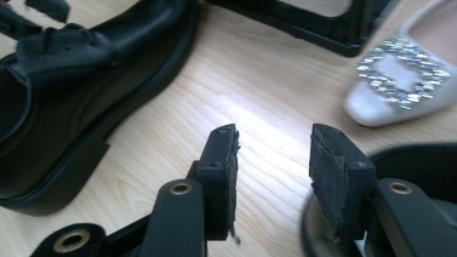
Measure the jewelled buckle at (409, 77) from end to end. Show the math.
Physical size ≈ 5.5 cm
Endpoints: (376, 48), (431, 97)
Size in the image = √((431 - 376)² + (97 - 48)²) = 74 px
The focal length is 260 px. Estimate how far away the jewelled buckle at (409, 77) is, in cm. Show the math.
Depth = focal length × physical size / size in the image = 260 × 5.5 / 74 = 19.3 cm
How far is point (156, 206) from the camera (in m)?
0.063
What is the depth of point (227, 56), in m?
0.294
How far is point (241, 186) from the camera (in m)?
0.224
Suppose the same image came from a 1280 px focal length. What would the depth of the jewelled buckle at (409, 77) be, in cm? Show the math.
Depth = focal length × physical size / size in the image = 1280 × 5.5 / 74 = 95.1 cm
